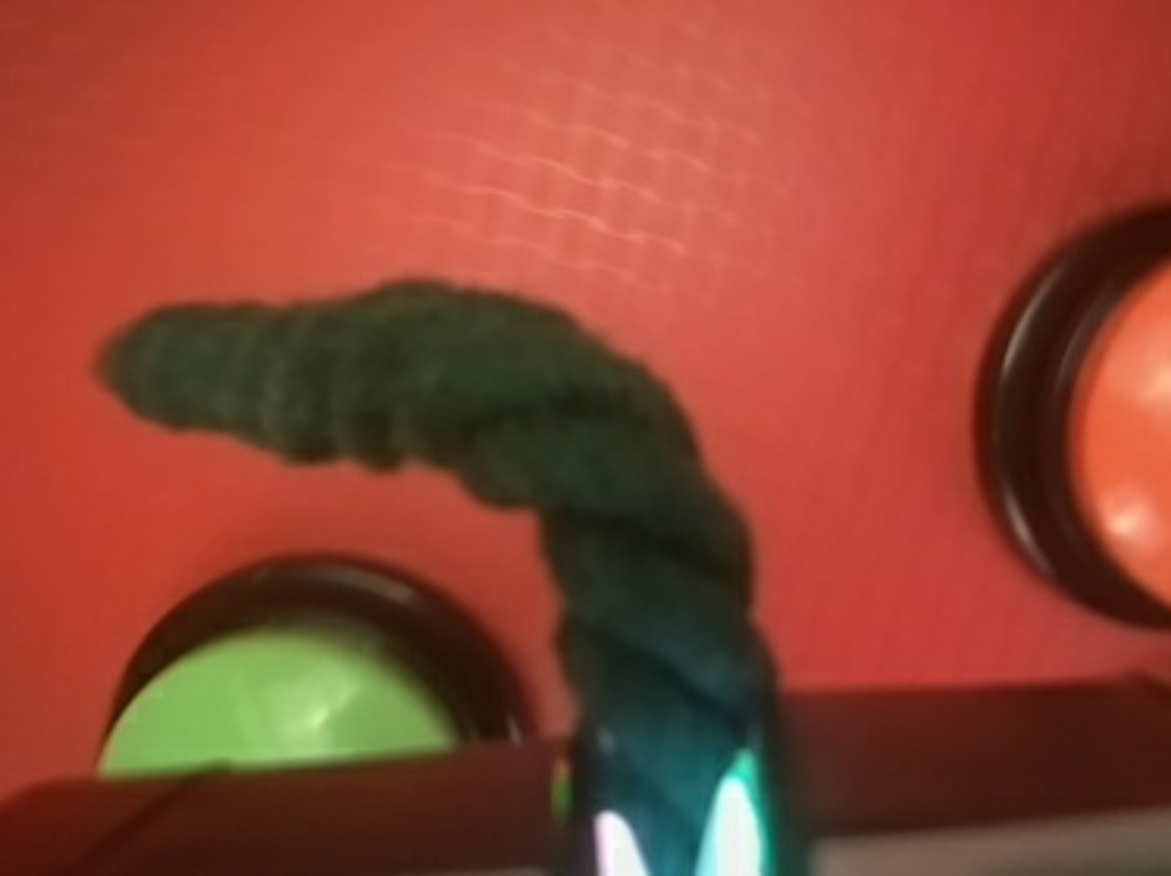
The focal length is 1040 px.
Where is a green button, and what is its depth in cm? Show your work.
Pixel: (261, 699)
Opposite edges: (130, 705), (433, 692)
Apparent span = sqrt((433 - 130)^2 + (705 - 692)^2) = 303 px
Real span ≈ 5.6 cm
Depth = focal length * real span / apparent span = 1040 * 5.6 / 303 = 19.2 cm
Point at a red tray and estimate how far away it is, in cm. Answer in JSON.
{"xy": [164, 1], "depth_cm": 20.3}
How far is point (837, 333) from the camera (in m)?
0.217
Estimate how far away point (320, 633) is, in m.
0.184
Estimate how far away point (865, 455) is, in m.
0.220
